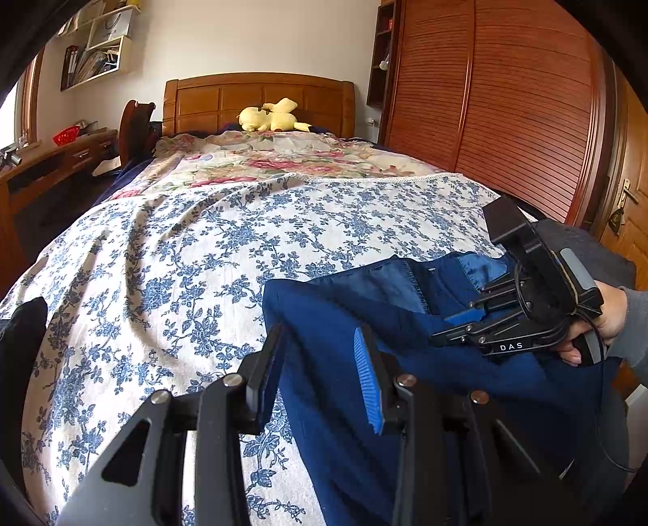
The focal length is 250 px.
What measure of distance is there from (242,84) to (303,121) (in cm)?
55.1

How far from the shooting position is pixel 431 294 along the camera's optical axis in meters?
0.295

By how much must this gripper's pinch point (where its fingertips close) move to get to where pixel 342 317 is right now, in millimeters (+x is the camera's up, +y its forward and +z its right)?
(-9, 90, 18)

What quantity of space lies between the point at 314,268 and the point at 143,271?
9.94 inches

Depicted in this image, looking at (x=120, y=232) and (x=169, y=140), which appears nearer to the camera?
(x=120, y=232)

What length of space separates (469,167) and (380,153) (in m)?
0.461

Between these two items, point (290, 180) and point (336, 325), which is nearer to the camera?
point (336, 325)

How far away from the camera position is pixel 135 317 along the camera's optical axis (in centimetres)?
22.1

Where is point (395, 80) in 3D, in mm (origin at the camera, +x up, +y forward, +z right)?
(1310, 1305, 511)

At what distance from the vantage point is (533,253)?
124 millimetres

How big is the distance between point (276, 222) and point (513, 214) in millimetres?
397

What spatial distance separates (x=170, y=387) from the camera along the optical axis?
16.5 centimetres

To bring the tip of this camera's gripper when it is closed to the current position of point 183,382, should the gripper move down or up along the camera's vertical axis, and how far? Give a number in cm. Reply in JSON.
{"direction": "down", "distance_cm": 6.4}

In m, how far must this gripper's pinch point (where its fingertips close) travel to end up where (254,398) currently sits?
0.066

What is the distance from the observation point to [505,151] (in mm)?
768

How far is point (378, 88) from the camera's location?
5.278ft

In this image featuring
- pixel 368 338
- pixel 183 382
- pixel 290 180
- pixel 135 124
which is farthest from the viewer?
pixel 135 124

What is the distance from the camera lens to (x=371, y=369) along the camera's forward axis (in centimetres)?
8.3

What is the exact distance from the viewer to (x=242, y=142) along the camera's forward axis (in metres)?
1.232

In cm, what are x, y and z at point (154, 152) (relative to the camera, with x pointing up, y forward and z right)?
(64.0, 102.6, -91.9)

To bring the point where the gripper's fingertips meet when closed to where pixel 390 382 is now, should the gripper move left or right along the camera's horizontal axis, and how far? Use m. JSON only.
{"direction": "right", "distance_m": 0.023}

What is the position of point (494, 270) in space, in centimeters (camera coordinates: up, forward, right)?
(-0.2, 32.2, 27.1)

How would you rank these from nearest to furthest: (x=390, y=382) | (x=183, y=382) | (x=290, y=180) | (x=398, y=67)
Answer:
1. (x=390, y=382)
2. (x=183, y=382)
3. (x=290, y=180)
4. (x=398, y=67)

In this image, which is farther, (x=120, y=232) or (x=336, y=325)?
(x=120, y=232)

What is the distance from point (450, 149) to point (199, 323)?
134.8 cm

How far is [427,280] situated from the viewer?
0.314m

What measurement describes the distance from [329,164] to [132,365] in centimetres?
97.0
